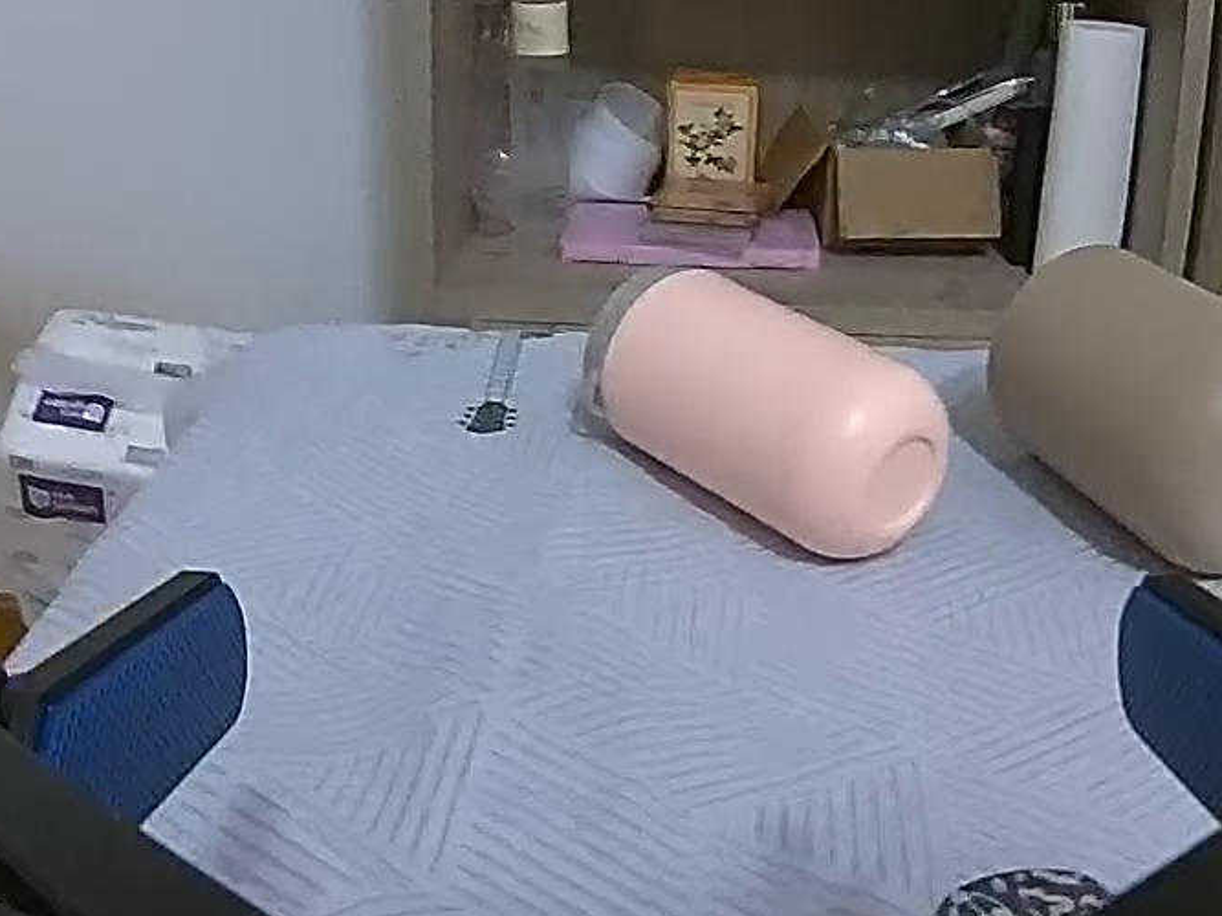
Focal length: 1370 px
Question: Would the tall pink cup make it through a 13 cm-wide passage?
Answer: yes

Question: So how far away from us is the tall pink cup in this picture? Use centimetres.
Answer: about 37.9 cm

